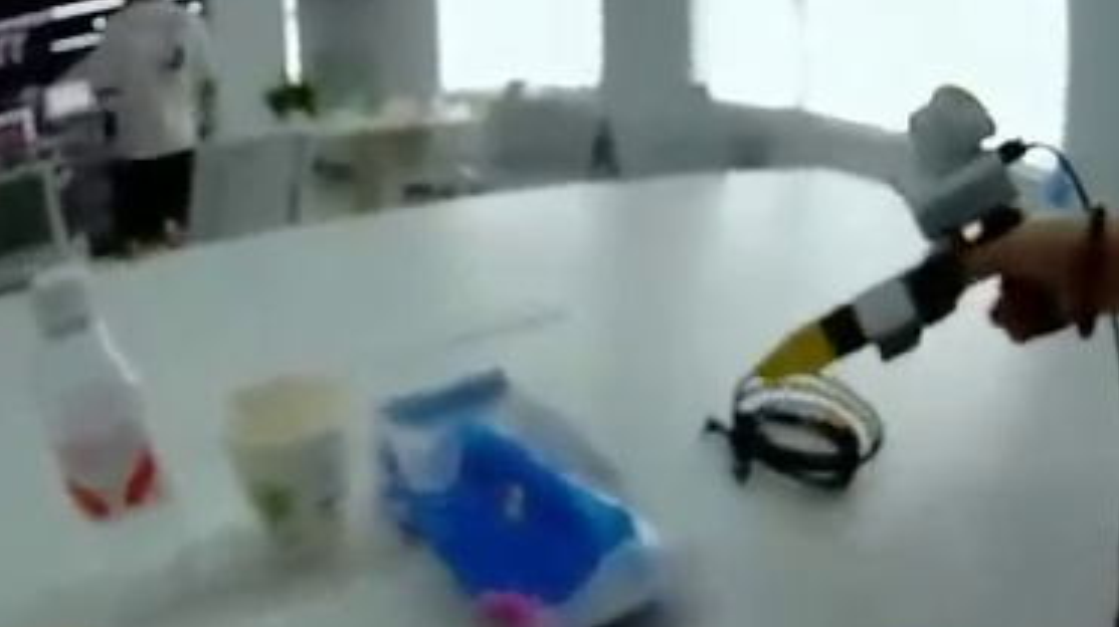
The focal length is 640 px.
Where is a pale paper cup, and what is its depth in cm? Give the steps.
Position in the image: (288, 417)
Edge pixels: (286, 378), (286, 550)
Size in the image = 550 - 378 = 172 px
True size: about 9.3 cm
Depth = focal length * true size / size in the image = 640 * 9.3 / 172 = 34.6 cm
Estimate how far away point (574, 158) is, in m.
2.64
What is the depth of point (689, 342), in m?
0.57
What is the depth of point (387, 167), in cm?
361.1
